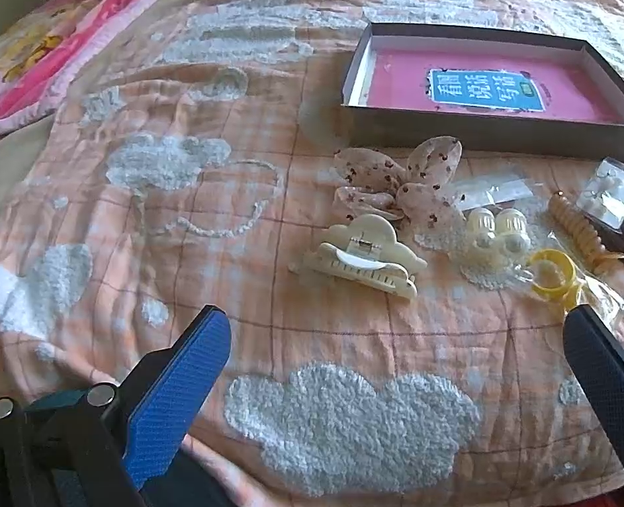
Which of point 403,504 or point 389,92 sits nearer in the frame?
point 403,504

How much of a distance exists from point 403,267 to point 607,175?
18.9 cm

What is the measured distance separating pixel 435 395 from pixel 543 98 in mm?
339

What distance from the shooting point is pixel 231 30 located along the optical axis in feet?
1.850

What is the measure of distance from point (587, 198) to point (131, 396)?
0.310 m

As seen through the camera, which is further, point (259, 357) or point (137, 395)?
point (259, 357)

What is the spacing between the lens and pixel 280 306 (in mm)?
269

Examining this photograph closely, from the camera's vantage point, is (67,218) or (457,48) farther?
(457,48)

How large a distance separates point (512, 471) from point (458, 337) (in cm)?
10.2

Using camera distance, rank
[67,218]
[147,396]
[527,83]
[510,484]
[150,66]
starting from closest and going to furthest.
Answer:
1. [147,396]
2. [510,484]
3. [67,218]
4. [527,83]
5. [150,66]

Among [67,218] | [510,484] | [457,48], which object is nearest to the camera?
[510,484]

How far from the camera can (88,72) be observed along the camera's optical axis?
1.864 ft

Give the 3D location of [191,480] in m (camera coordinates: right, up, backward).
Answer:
(-0.082, -0.144, -0.222)

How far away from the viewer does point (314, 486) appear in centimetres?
22.8

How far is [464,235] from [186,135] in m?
0.289

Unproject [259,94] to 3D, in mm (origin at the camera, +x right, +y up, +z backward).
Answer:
(-62, 172, -423)

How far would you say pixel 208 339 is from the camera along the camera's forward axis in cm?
10.7

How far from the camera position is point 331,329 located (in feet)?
0.840

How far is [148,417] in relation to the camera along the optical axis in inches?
3.03

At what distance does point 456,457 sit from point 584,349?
0.545 ft

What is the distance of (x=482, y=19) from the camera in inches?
21.03

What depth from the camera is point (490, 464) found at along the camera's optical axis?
0.714 feet

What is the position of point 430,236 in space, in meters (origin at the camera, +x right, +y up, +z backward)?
(0.085, 0.012, -0.285)
